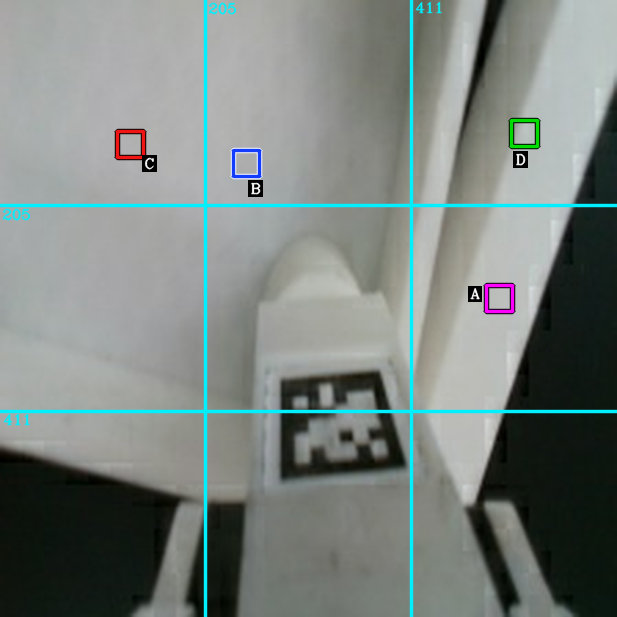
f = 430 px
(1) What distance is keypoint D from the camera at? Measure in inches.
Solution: 4.2 in
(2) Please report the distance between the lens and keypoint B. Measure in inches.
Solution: 5.0 in
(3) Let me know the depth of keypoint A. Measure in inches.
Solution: 4.5 in
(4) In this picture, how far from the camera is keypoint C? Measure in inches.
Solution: 4.9 in
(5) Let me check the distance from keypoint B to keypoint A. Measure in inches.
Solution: 2.9 in
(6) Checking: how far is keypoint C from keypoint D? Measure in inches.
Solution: 4.1 in
